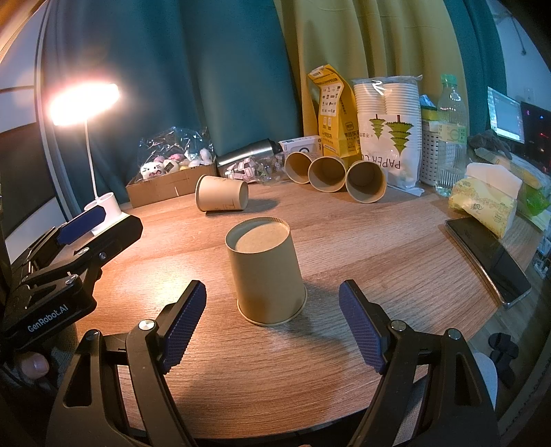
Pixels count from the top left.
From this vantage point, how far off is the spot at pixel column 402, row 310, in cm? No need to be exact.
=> 16
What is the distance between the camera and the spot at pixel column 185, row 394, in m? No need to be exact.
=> 0.12
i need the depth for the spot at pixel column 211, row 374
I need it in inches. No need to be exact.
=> 5
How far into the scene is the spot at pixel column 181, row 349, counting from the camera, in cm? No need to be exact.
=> 8
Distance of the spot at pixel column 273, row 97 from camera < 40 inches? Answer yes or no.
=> yes
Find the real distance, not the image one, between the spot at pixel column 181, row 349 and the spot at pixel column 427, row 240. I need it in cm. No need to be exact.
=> 29
